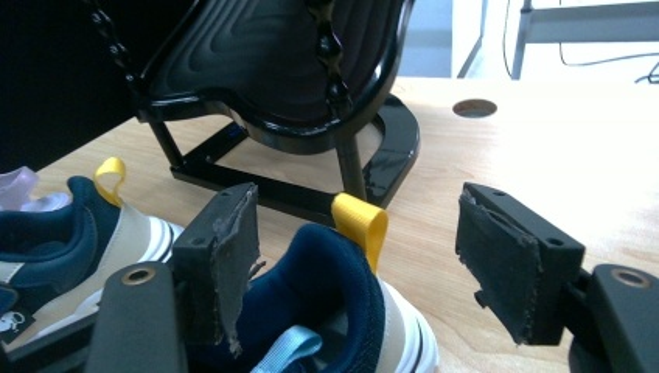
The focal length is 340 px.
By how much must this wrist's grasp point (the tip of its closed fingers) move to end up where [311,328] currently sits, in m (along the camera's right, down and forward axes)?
(-0.018, 0.072, 0.074)

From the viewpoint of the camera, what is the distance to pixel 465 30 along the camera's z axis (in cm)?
185.4

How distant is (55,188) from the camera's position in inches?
17.63

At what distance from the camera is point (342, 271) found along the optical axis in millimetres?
136

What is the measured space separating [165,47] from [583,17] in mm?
1616

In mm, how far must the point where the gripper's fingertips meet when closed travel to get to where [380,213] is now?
29

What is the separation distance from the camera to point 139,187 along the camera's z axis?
408 mm

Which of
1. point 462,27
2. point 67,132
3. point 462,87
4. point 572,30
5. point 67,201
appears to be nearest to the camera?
point 67,201

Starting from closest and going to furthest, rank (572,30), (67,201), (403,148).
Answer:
(403,148) → (67,201) → (572,30)

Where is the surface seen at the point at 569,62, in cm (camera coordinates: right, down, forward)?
(128.5, -65.5, 178.6)

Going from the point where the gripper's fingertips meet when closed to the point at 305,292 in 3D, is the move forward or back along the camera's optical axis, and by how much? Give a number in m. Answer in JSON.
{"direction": "forward", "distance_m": 0.054}

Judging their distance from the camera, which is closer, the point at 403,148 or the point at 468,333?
the point at 468,333

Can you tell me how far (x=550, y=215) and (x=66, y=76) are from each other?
1.052 m

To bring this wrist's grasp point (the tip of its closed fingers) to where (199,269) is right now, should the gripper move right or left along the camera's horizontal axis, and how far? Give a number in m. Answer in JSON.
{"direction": "left", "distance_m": 0.035}

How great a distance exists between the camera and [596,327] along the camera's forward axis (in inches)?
2.36

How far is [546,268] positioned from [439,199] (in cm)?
23.7

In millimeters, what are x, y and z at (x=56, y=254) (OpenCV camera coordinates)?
(-172, 43, 212)

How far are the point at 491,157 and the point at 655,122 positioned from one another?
161 millimetres

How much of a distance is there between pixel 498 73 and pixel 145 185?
195.8 cm

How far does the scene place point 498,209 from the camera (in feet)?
0.275

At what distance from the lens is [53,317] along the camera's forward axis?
0.739 feet

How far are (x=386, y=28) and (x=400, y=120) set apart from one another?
155mm

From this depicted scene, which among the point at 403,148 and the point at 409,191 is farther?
the point at 403,148

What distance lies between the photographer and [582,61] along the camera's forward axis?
176.3cm

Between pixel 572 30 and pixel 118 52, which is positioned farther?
pixel 572 30

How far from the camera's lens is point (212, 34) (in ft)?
1.164

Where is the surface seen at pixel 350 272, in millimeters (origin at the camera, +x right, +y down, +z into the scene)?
(9, 34, 134)
